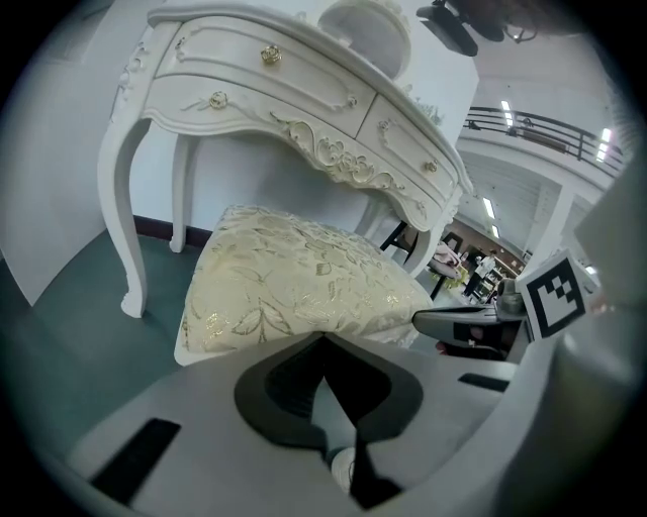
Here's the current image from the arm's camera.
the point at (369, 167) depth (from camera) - 295 mm
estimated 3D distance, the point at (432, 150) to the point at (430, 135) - 42 mm
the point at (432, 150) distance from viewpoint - 295 mm
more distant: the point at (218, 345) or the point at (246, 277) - the point at (246, 277)
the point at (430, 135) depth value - 267 mm
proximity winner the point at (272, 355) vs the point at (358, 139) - the point at (272, 355)
